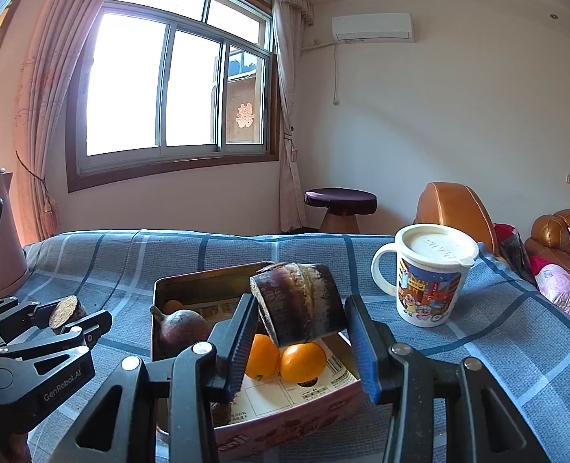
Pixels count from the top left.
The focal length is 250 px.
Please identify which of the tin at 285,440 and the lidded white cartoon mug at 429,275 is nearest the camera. The tin.
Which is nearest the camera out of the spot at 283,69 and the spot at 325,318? The spot at 325,318.
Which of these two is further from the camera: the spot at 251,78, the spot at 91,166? The spot at 251,78.
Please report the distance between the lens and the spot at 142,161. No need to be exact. 1.23 m.
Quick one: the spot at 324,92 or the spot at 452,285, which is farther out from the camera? The spot at 324,92.
